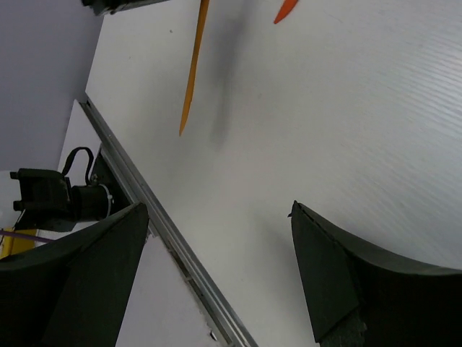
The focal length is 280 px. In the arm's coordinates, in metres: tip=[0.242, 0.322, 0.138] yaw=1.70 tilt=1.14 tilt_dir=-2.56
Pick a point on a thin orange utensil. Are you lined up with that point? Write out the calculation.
Thin orange utensil: pixel (284, 12)
Spot straight below the gripper: (324, 206)
Offset right in the picture: about -0.032 m
Offset up in the picture: about 0.183 m
Picture right, in the arm's axes = (cos(yaw), sin(yaw)) = (cos(1.70), sin(1.70)) = (-0.129, 0.992)
Picture up, in the arm's axes = (-sin(yaw), cos(yaw)) = (-0.992, -0.129)
Move = offset right * picture right + offset up * picture up = -0.032 * (-0.129, 0.992) + 0.183 * (-0.992, -0.129) = (-0.177, -0.055) m
Goal = tip + move = (0.242, 0.322) + (-0.177, -0.055) = (0.065, 0.267) m
Length of the move = sqrt((-0.177)^2 + (-0.055)^2) = 0.185 m
Lined up (within 0.02 m)? 0.185 >= 0.02, so no
